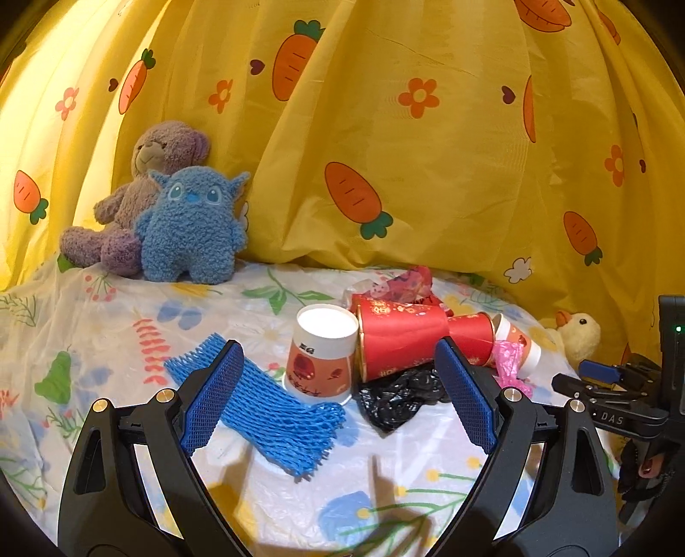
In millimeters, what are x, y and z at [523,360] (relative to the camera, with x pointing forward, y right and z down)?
(251, 230, 109)

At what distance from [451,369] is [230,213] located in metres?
0.408

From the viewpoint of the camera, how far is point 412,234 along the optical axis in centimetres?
45.5

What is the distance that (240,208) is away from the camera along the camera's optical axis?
432mm

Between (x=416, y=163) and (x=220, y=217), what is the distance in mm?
338

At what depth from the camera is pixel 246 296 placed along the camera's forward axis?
0.363 metres

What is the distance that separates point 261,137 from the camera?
1.351 feet

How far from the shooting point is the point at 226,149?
41.5 cm

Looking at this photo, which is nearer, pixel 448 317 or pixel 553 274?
pixel 448 317

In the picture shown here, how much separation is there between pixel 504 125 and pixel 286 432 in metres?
0.483

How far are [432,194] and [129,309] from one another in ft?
1.634

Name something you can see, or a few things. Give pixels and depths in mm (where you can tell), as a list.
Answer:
- upturned orange-and-white paper cup (323, 351): 195 mm
- floral sheet (107, 342)
- blue plush (192, 226): 348 mm
- blue foam net (266, 411)
- purple bear (145, 193): 403 mm
- yellow carrot-print curtain (385, 128): 411 mm

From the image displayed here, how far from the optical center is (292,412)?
192 mm

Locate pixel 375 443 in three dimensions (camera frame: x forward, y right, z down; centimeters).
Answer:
(18.4, 3.1, 14.3)

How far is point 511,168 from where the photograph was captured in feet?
1.065

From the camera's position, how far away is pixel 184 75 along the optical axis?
1.274 ft

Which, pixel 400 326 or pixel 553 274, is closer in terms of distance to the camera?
pixel 400 326

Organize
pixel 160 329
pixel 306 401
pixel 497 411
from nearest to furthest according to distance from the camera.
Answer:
pixel 497 411 → pixel 306 401 → pixel 160 329
